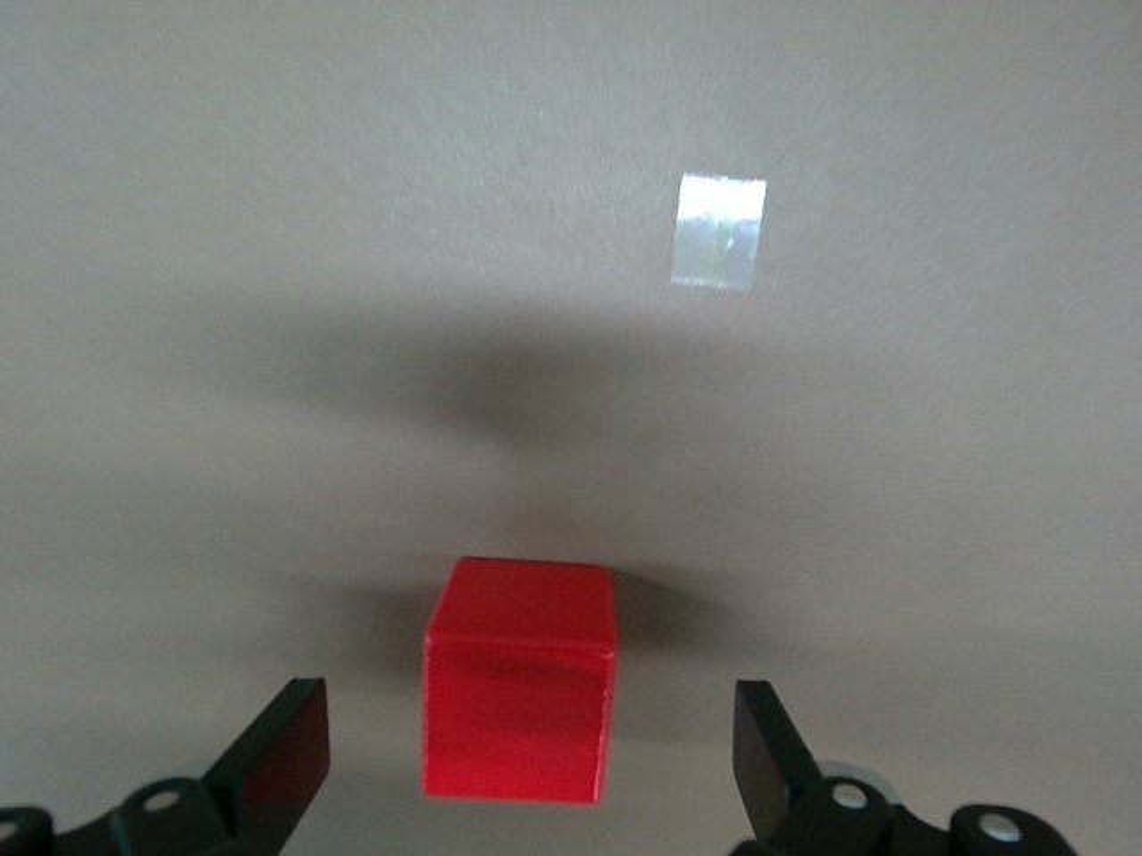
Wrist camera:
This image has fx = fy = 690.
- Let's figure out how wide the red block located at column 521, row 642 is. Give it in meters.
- around 0.048 meters
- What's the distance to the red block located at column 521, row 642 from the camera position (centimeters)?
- around 17.7 centimeters
